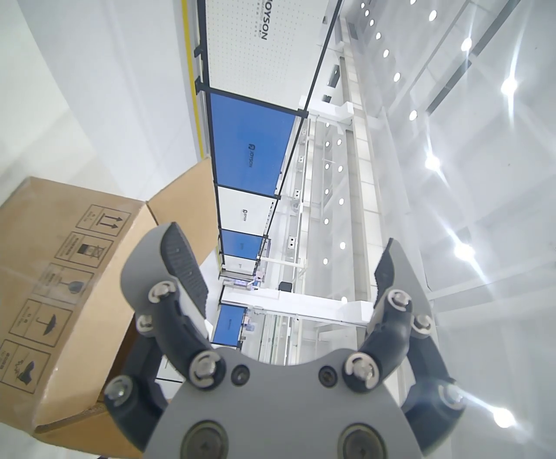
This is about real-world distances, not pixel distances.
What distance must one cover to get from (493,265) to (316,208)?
519.5cm

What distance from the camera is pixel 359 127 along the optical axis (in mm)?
6670

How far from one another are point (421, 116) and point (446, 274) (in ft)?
12.197

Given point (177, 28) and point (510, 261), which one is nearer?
point (177, 28)

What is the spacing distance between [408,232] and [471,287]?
1.704m

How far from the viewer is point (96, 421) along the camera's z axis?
0.216m

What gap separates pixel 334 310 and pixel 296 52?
5238 mm

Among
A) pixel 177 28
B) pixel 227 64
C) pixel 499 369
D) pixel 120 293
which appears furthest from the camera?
pixel 499 369

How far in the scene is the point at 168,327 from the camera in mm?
69

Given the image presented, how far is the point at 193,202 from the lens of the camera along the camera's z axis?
1.126ft

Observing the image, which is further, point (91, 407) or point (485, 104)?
point (485, 104)

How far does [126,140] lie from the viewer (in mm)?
1266

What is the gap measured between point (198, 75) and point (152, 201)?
2.487m

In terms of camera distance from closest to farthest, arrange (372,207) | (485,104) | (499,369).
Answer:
1. (499,369)
2. (485,104)
3. (372,207)

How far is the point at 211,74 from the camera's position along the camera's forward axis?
1.953 metres

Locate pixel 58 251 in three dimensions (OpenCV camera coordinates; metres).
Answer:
(-0.234, 0.023, 0.201)

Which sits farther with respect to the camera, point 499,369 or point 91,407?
point 499,369

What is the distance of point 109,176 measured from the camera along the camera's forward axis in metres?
0.382

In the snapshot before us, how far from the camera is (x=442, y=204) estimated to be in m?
4.154

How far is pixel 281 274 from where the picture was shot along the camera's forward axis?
6.769 meters

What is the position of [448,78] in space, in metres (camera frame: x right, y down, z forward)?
(3.432, -3.153, 4.023)

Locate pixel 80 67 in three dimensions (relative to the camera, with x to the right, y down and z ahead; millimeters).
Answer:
(-913, -725, 837)

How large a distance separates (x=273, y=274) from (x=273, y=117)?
5.265 meters
